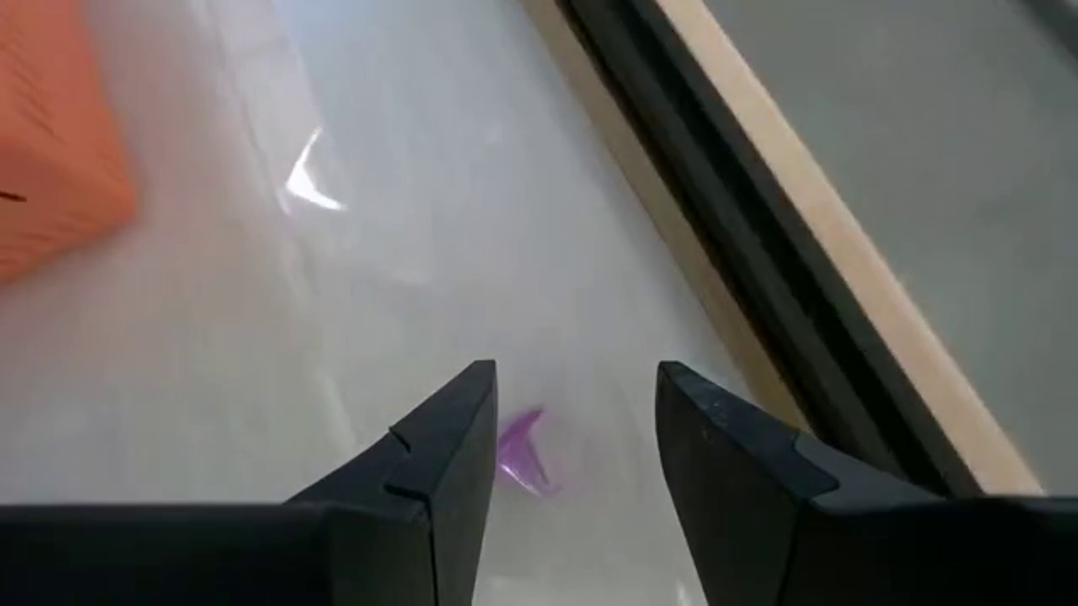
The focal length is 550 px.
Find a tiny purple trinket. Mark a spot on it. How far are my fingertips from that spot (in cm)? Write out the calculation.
Where the fingertips would meet: at (589, 393), depth ≈ 10.9 cm
Tiny purple trinket: at (521, 446), depth ≈ 14.7 cm
Forward = object depth − fingertip depth = 14.7 − 10.9 = 3.8 cm
Right of the fingertips ≈ -1.4 cm
Down from the fingertips ≈ 2.1 cm
Distance = √(forward² + right² + down²) = √(3.8² + (-1.4)² + 2.1²) = 4.6 cm
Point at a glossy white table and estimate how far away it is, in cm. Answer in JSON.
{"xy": [253, 352], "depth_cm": 16.1}
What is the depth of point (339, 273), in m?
0.17
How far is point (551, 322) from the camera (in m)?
0.15
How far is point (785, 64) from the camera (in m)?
0.20
